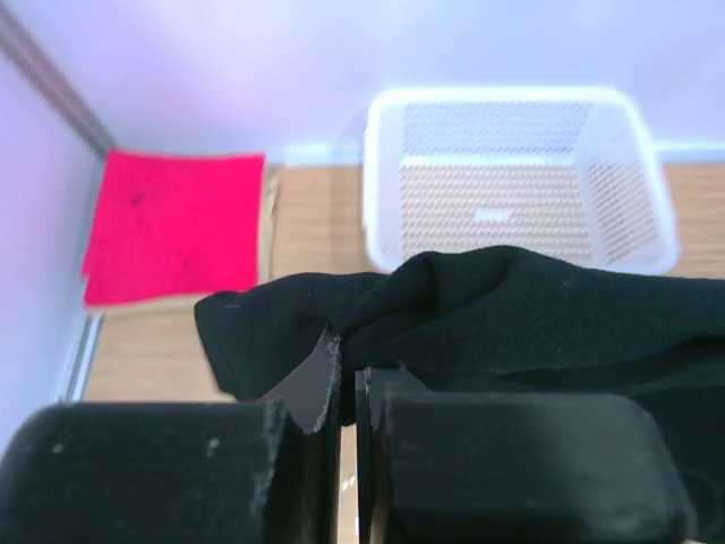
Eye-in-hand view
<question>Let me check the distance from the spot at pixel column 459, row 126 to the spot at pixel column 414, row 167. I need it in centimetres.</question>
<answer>They're about 8.6 centimetres apart.</answer>
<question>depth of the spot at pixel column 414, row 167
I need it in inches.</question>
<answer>26.0 inches from the camera.</answer>
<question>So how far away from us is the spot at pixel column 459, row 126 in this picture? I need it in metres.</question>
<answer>Estimated at 0.618 metres.</answer>
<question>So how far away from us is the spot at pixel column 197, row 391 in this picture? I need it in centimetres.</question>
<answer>Approximately 54.7 centimetres.</answer>
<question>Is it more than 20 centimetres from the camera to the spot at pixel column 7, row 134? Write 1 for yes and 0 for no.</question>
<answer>1</answer>
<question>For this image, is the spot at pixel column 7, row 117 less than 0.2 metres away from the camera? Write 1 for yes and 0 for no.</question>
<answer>0</answer>
